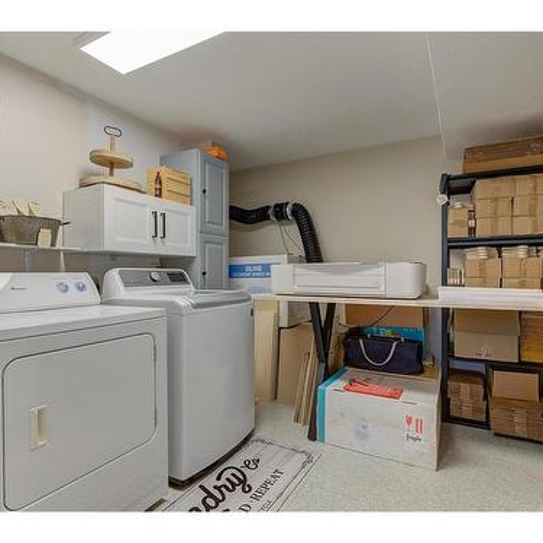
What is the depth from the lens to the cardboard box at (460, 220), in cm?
245.3
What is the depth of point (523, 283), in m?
2.21
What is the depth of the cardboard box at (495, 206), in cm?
232.6
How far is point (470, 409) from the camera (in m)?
2.44
